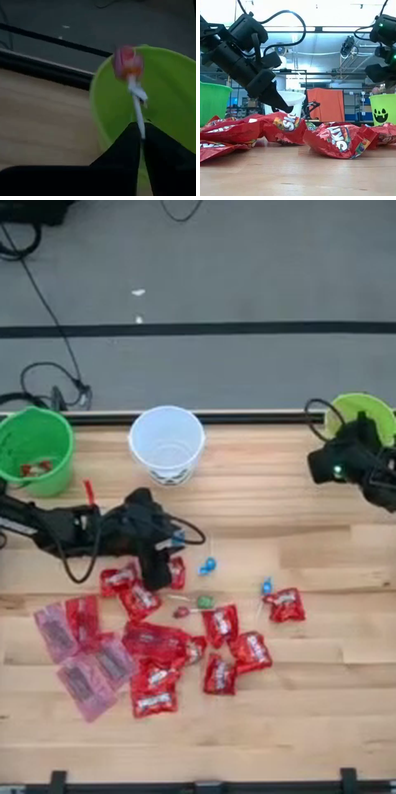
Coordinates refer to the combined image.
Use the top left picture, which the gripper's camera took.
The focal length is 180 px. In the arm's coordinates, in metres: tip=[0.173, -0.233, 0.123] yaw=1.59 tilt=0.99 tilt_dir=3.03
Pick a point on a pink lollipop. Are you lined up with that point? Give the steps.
Pink lollipop: pixel (127, 60)
Going straight down, the gripper lands at: (112, 177)
Offset right in the image ≈ -0.014 m (measured parallel to the ground, though from here the point appears right of the landing spot)
Offset up in the image ≈ 0.032 m
Image right, in the arm's axes = (cos(yaw), sin(yaw)) = (cos(1.59), sin(1.59)) = (-0.019, 1.000)
Image up, in the arm's axes = (-sin(yaw), cos(yaw)) = (-1.000, -0.019)
Move = offset right × image right + offset up × image up = -0.014 × (-0.019, 1.000) + 0.032 × (-1.000, -0.019) = (-0.032, -0.015) m
Goal = tip + move = (0.173, -0.233) + (-0.032, -0.015) = (0.141, -0.248) m
Length of the move = √((-0.032)² + (-0.015)²) = 0.035 m
Lined up (within 0.02 m)? 0.035 ≥ 0.02, so no
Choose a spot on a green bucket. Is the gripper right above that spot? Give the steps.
Green bucket: pixel (194, 114)
Going straight down, the gripper lands at: (112, 177)
Offset right in the image ≈ 0.090 m
Offset up in the image ≈ 0.063 m
Image right, in the arm's axes = (cos(yaw), sin(yaw)) = (cos(1.59), sin(1.59)) = (-0.019, 1.000)
Image up, in the arm's axes = (-sin(yaw), cos(yaw)) = (-1.000, -0.019)
Move = offset right × image right + offset up × image up = 0.090 × (-0.019, 1.000) + 0.063 × (-1.000, -0.019) = (-0.065, 0.089) m
Goal = tip + move = (0.173, -0.233) + (-0.065, 0.089) = (0.108, -0.144) m
Length of the move = √((-0.065)² + 0.089²) = 0.110 m
Lined up (within 0.02 m)? 0.110 ≥ 0.02, so no
